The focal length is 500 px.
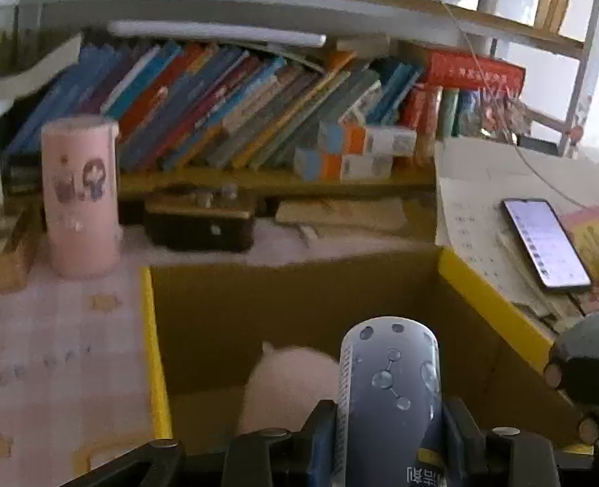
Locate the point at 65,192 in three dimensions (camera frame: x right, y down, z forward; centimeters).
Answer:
(-24.8, -5.7, 48.6)

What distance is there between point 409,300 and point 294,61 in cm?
46.0

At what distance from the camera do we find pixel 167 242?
602 mm

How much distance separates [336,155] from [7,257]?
1.585 feet

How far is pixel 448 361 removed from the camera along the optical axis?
0.393 m

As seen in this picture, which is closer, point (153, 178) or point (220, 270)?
point (220, 270)

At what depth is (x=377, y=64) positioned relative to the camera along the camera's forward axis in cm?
81.1

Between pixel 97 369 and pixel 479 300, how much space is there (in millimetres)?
324

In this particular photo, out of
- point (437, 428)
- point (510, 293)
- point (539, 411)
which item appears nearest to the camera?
point (437, 428)

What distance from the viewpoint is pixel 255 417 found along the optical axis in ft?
0.970

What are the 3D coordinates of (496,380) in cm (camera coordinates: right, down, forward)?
(14.1, 9.9, 33.4)

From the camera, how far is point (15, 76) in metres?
0.564

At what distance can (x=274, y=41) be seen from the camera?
27.54 inches

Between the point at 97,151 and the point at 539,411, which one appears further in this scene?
the point at 97,151

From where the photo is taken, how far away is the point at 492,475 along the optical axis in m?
0.088

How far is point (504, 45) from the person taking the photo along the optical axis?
99.1cm

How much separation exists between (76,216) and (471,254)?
46.2 centimetres

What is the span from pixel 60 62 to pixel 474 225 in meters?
0.590

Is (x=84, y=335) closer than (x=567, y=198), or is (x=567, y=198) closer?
(x=84, y=335)

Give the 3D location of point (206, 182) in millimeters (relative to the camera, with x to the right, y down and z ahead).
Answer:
(-137, -89, 720)

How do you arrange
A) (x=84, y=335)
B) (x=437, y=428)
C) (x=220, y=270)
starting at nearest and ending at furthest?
(x=437, y=428), (x=220, y=270), (x=84, y=335)

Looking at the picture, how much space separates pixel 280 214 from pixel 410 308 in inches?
13.14

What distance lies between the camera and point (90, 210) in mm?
505
